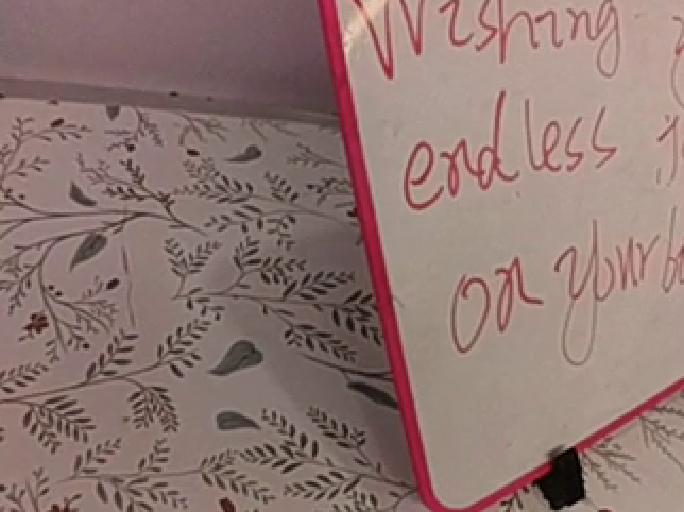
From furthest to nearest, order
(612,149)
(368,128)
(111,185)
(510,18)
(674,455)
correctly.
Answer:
(111,185)
(674,455)
(612,149)
(510,18)
(368,128)

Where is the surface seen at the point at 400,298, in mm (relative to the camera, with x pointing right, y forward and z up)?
(25, 312, -18)

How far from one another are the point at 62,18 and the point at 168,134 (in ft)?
0.41

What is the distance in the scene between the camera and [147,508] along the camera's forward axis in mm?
332

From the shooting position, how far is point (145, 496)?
33.6 cm

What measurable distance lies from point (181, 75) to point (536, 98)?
1.000 ft

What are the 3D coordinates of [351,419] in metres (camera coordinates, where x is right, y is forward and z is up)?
(0.004, 0.387, -0.089)

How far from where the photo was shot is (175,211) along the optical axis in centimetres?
46.0

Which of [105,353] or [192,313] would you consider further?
[192,313]

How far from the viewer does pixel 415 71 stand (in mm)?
307

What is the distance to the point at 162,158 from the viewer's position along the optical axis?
1.604 ft

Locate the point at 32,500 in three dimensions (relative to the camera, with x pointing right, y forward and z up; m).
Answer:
(-0.155, 0.322, -0.114)

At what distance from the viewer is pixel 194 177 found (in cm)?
48.3

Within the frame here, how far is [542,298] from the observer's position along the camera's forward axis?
352 mm

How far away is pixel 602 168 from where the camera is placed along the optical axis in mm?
365

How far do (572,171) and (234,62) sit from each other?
289 mm

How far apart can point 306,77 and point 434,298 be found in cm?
28.5

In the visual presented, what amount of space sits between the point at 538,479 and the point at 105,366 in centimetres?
24.1

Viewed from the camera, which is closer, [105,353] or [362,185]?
[362,185]

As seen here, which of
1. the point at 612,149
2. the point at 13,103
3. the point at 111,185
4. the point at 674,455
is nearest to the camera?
the point at 612,149

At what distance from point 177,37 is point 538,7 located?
0.29m

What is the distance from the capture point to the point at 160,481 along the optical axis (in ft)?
1.13

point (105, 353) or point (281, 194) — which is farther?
point (281, 194)
